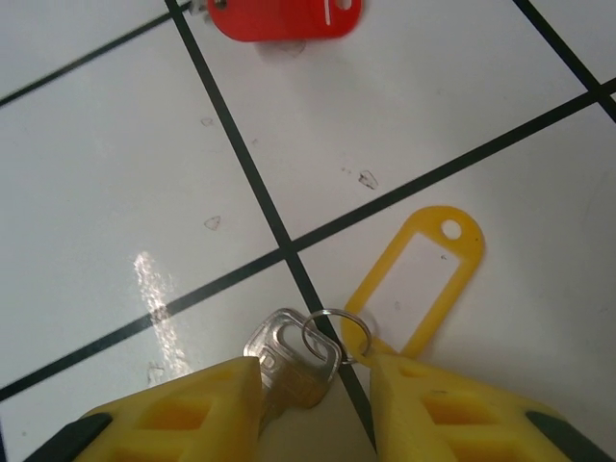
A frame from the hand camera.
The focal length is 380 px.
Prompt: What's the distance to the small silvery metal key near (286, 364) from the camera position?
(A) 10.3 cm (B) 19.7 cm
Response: (A) 10.3 cm

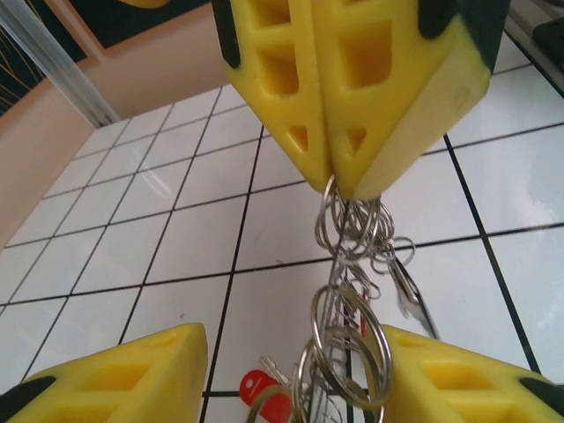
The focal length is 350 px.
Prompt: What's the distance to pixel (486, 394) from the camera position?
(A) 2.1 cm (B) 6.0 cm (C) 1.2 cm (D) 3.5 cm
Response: (B) 6.0 cm

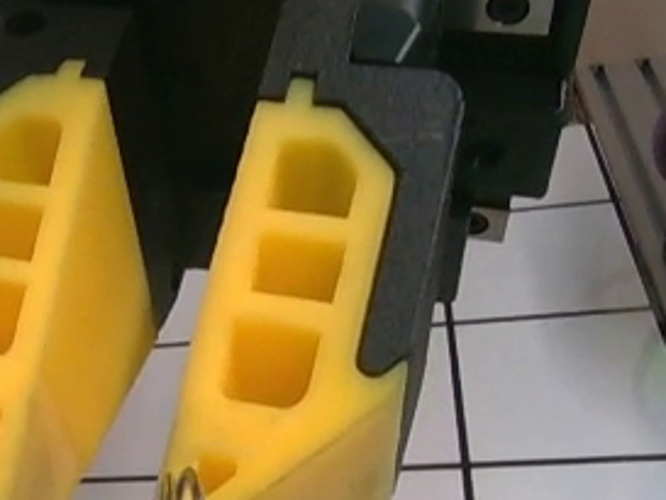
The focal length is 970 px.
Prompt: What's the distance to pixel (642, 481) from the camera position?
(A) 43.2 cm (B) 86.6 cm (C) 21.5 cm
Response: (A) 43.2 cm

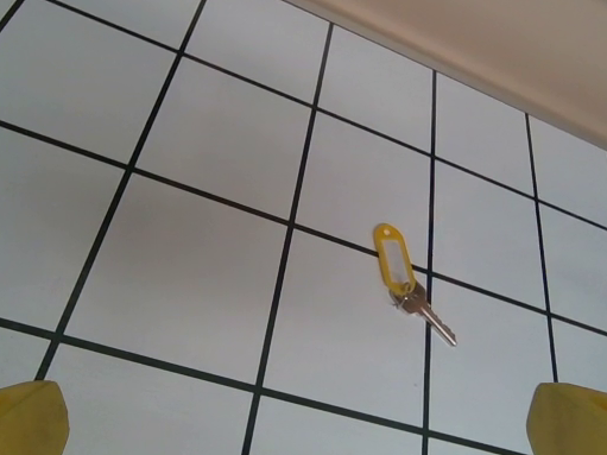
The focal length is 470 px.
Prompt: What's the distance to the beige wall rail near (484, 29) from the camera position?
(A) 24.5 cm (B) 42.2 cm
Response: (B) 42.2 cm

